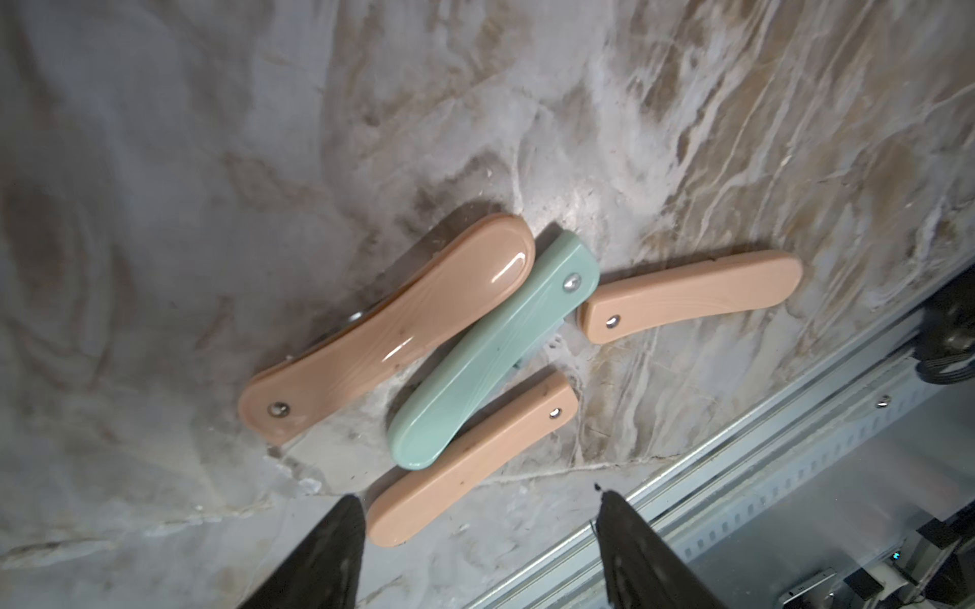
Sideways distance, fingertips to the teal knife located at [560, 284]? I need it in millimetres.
right 25 millimetres
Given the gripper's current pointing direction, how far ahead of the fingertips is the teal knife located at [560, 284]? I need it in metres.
0.039 metres
